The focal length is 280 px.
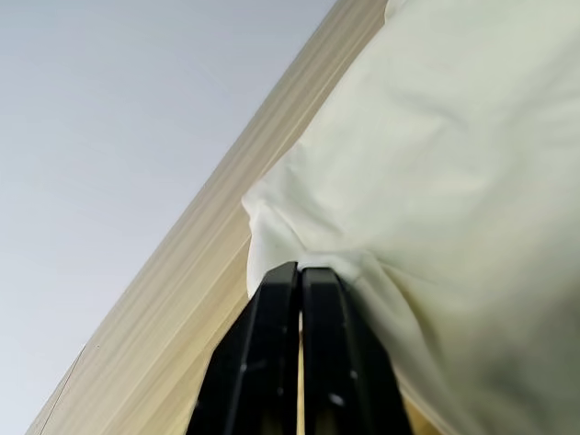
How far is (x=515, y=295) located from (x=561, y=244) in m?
0.027

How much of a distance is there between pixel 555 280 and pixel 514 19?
151mm

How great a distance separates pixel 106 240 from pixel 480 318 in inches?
24.27

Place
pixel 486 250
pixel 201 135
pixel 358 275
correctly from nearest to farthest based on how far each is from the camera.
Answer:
pixel 358 275 < pixel 486 250 < pixel 201 135

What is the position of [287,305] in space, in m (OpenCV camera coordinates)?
(-0.001, 0.022, 0.068)

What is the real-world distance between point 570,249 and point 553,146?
0.049 meters

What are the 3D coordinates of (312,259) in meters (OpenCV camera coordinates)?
(0.007, 0.013, 0.087)

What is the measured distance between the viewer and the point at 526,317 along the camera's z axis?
0.332 feet

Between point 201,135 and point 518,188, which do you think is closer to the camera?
point 518,188

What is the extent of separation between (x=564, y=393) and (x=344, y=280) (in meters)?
0.089

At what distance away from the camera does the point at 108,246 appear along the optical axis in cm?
55.2

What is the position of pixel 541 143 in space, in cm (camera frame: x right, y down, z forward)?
(11.6, -3.4, 12.8)

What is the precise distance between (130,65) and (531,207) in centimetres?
56.7

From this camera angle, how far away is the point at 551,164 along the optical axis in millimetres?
122

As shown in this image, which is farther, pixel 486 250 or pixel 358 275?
pixel 486 250

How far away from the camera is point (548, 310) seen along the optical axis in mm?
99

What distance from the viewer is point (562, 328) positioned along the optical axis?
9.4cm

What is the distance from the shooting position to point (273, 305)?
0.223 feet

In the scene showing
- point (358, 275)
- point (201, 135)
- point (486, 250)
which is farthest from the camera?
point (201, 135)

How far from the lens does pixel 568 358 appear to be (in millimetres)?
90

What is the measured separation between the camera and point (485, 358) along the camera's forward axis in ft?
0.329

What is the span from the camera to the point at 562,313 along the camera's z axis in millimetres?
96
